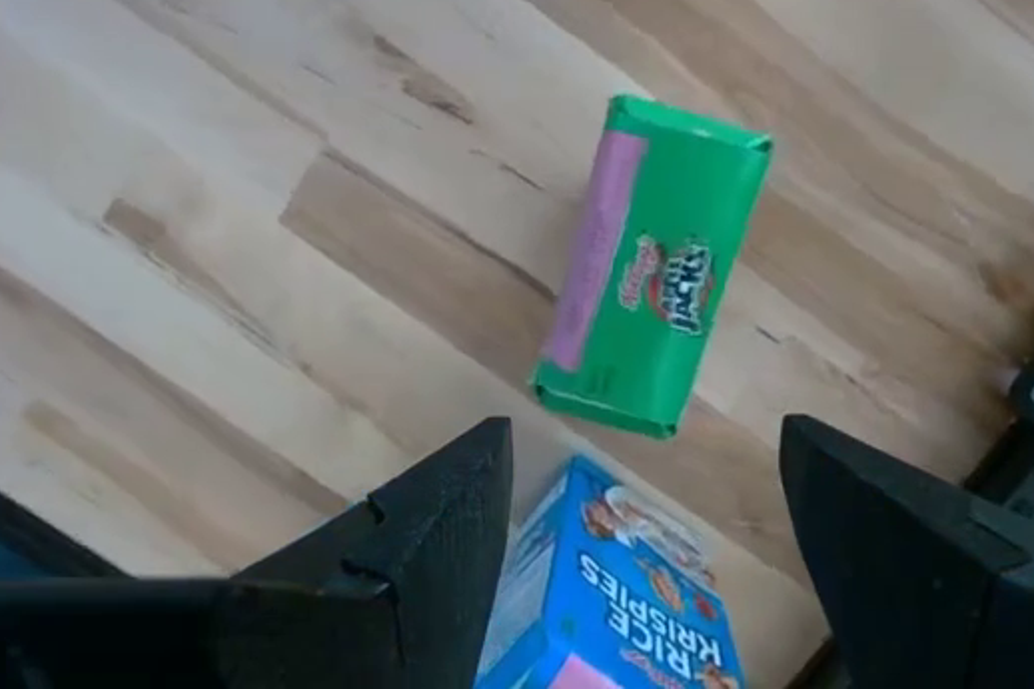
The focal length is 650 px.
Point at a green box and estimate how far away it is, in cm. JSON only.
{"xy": [653, 270], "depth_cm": 14.3}
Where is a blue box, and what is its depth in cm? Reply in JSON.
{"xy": [611, 600], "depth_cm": 19.8}
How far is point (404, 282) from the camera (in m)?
0.275
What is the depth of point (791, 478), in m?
0.101
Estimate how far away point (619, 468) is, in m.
0.284
